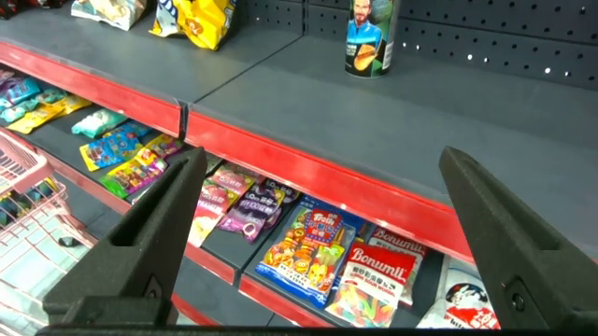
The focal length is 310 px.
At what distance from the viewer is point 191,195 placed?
109 millimetres

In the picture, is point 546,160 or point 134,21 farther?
point 134,21

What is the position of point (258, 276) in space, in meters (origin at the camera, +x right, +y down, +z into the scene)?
(-0.090, 0.235, 0.659)

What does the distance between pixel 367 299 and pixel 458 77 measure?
0.425 metres

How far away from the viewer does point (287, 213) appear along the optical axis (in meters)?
0.788

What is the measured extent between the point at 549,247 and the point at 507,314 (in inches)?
0.84

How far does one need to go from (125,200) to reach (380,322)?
0.695 meters

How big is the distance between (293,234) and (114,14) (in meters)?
0.591

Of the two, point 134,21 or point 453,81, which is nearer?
point 453,81

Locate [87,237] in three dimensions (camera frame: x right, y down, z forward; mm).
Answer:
(-841, 277, 1203)

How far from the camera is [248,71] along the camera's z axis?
17.78 inches

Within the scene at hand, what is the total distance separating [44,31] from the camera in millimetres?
614

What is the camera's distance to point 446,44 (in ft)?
1.524

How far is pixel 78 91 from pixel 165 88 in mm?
192

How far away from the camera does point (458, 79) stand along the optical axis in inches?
16.99

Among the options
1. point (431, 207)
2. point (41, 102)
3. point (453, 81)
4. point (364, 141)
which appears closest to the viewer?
point (431, 207)

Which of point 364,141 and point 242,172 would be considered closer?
point 364,141

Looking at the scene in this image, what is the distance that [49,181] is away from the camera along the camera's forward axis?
2.235 feet

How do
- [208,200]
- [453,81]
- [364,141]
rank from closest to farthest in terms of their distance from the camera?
[364,141], [453,81], [208,200]

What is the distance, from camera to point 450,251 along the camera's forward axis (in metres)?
0.266

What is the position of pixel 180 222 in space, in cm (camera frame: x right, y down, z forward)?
(-3.9, 1.8, 10.0)

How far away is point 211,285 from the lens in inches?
41.85

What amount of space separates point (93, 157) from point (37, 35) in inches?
16.08
